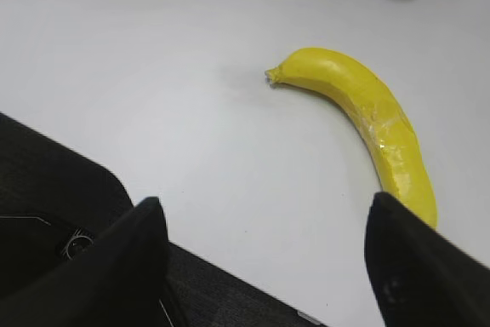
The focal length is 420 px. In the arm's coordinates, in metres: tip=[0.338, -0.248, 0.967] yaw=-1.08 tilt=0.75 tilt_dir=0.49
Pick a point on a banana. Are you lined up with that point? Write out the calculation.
Banana: at (326, 72)
Spot straight below the gripper: (265, 260)
Error right in the image ≈ 0.046 m
Error up in the image ≈ 0.132 m
Image right, in the arm's axes = (cos(yaw), sin(yaw)) = (cos(-1.08), sin(-1.08)) = (0.471, -0.882)
Image up, in the arm's axes = (-sin(yaw), cos(yaw)) = (0.882, 0.471)
Move = error right × image right + error up × image up = 0.046 × (0.471, -0.882) + 0.132 × (0.882, 0.471) = (0.138, 0.022) m
Goal = tip + move = (0.338, -0.248) + (0.138, 0.022) = (0.476, -0.226) m
Length of the move = √(0.138² + 0.022²) = 0.140 m
Lined up (within 0.02 m)? 0.140 ≥ 0.02, so no
